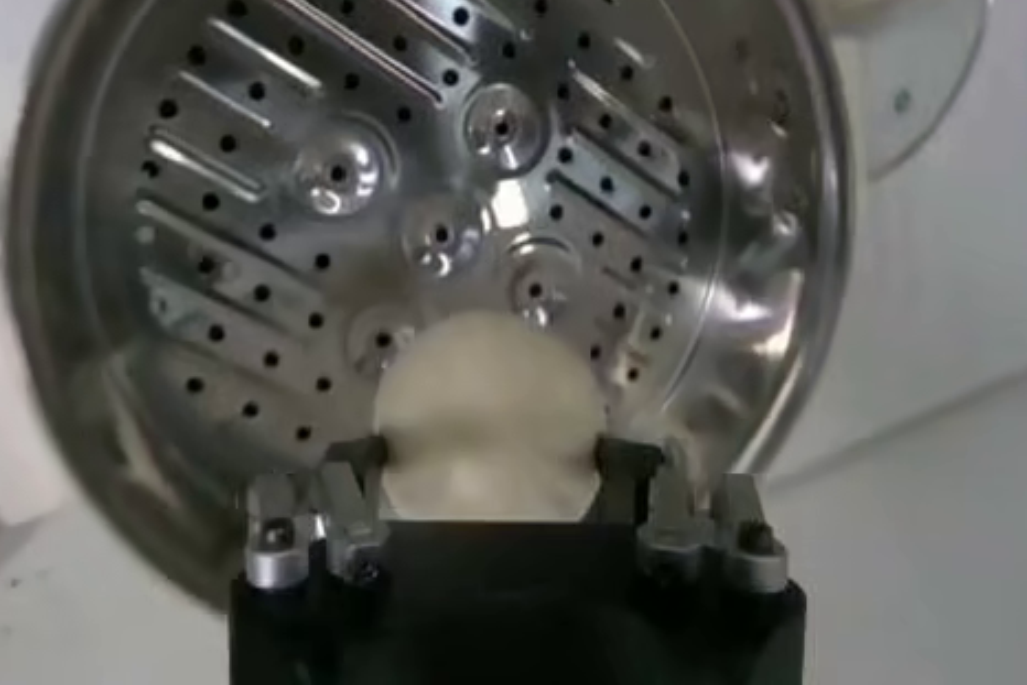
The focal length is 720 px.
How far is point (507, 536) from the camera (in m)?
0.159
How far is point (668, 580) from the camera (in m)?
0.146
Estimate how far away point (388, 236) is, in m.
0.295
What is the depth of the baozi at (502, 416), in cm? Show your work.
Real size ≈ 7.6 cm
Edge pixels: (373, 416), (604, 416)
Size in pixels = 604 − 373 = 231 px
Distance = focal length × real size ÷ size in pixels = 720 × 7.6 ÷ 231 = 23.7 cm
